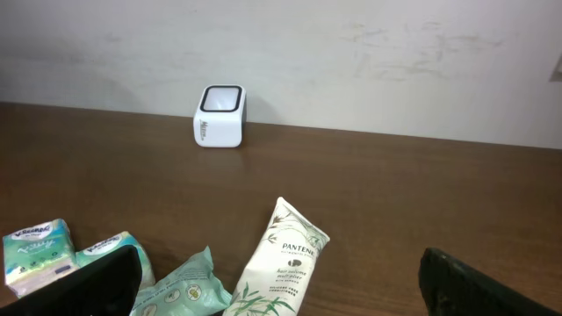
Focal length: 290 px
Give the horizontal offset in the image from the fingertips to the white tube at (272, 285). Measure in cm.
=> 0.6 cm left
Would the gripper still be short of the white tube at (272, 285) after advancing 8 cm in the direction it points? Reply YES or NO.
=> YES
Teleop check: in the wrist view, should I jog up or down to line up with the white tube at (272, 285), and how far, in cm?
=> 12.9 cm down
